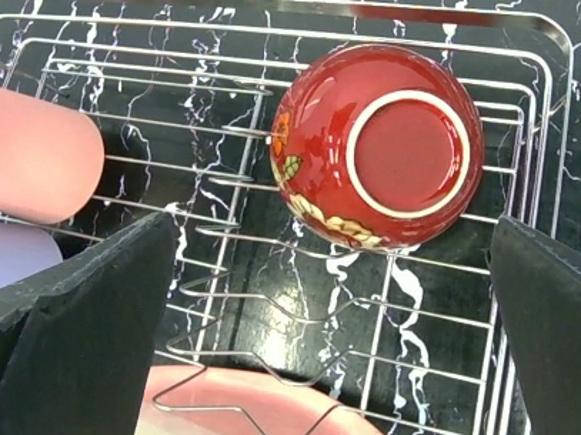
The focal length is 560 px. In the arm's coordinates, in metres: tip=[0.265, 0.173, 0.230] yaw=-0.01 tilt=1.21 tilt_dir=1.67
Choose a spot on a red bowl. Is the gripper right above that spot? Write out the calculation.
Red bowl: pixel (376, 143)
Where the gripper would land: (428, 293)
Offset right in the picture ≈ -0.005 m
Offset up in the picture ≈ 0.058 m
Picture right, in the arm's axes = (cos(yaw), sin(yaw)) = (cos(-0.01), sin(-0.01)) = (1.000, -0.010)
Picture up, in the arm's axes = (-sin(yaw), cos(yaw)) = (0.010, 1.000)
Move = offset right · picture right + offset up · picture up = -0.005 · (1.000, -0.010) + 0.058 · (0.010, 1.000) = (-0.004, 0.058) m
New position = tip + move = (0.265, 0.173) + (-0.004, 0.058) = (0.261, 0.231) m
Distance to move = √((-0.004)² + 0.058²) = 0.058 m
Lined up (within 0.02 m)? 0.058 ≥ 0.02, so no
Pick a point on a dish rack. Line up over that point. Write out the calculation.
Dish rack: pixel (179, 73)
Where the gripper would land: (428, 293)
Offset right in the picture ≈ -0.182 m
Offset up in the picture ≈ 0.174 m
Picture right, in the arm's axes = (cos(yaw), sin(yaw)) = (cos(-0.01), sin(-0.01)) = (1.000, -0.010)
Picture up, in the arm's axes = (-sin(yaw), cos(yaw)) = (0.010, 1.000)
Move = offset right · picture right + offset up · picture up = -0.182 · (1.000, -0.010) + 0.174 · (0.010, 1.000) = (-0.180, 0.176) m
New position = tip + move = (0.265, 0.173) + (-0.180, 0.176) = (0.085, 0.349) m
Distance to move = √((-0.180)² + 0.176²) = 0.252 m
Lined up already (within 0.02 m)? 0.252 ≥ 0.02, so no
